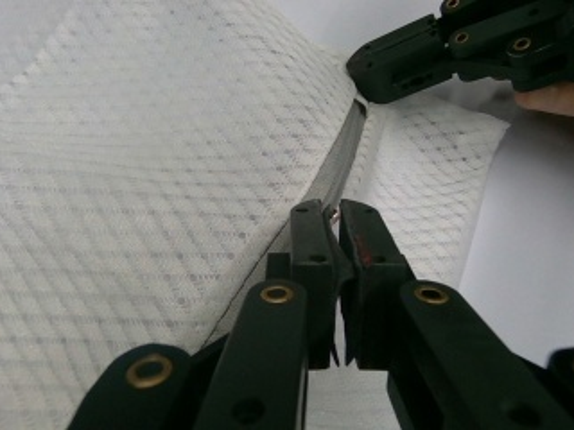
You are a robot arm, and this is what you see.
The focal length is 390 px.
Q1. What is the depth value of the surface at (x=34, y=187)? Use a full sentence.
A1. The depth of the surface at (x=34, y=187) is 14.3 centimeters.

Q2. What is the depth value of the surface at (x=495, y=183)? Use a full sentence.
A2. The depth of the surface at (x=495, y=183) is 18.3 centimeters.

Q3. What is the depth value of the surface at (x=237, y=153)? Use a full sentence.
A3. The depth of the surface at (x=237, y=153) is 16.4 centimeters.

